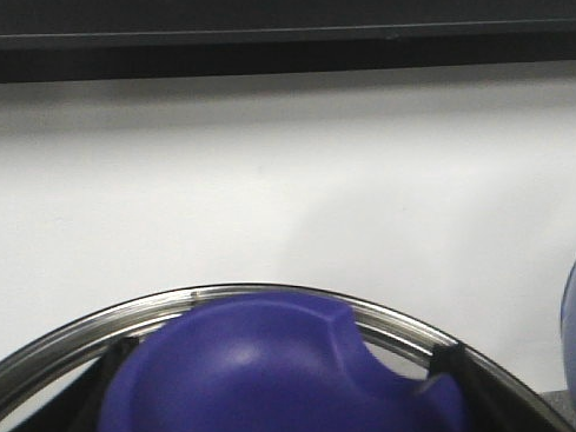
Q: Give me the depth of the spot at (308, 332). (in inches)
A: 4.4in
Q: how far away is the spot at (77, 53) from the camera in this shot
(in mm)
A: 277mm
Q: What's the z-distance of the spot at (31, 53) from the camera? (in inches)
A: 10.8in
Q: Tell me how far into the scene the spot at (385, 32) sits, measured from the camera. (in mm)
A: 295mm
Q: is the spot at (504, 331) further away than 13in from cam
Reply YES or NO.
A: YES
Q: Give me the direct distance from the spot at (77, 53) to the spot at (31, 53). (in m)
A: 0.020m
